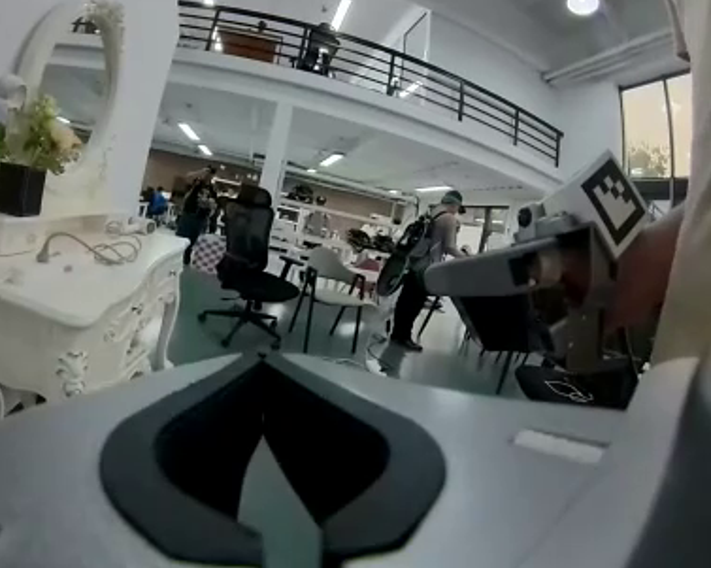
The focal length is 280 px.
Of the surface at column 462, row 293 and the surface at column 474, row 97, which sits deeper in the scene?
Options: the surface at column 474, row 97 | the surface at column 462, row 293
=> the surface at column 474, row 97
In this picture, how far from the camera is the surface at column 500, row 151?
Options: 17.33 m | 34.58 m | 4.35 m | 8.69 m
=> 4.35 m
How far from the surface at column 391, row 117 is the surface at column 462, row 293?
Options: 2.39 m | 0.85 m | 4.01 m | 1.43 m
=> 4.01 m
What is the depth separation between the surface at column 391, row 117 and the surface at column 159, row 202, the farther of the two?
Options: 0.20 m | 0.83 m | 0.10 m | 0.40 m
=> 0.83 m
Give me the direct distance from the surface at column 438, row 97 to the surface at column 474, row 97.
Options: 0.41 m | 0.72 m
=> 0.72 m
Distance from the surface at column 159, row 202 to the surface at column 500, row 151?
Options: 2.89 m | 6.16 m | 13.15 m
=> 6.16 m
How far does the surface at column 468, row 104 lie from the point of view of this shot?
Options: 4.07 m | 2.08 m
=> 4.07 m
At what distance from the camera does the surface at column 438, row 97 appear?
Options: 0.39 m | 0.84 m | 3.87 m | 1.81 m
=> 3.87 m
